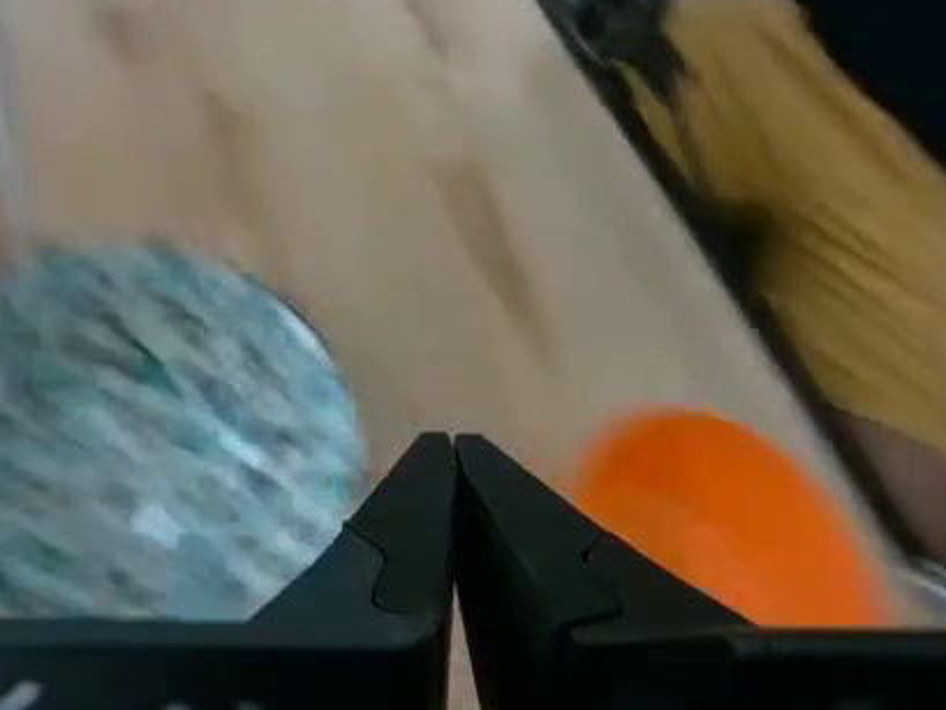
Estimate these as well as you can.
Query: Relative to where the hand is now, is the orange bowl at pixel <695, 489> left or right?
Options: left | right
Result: right
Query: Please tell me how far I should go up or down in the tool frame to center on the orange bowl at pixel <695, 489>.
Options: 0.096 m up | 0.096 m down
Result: 0.096 m down
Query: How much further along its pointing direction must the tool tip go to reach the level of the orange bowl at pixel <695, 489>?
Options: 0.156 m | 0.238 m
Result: 0.156 m
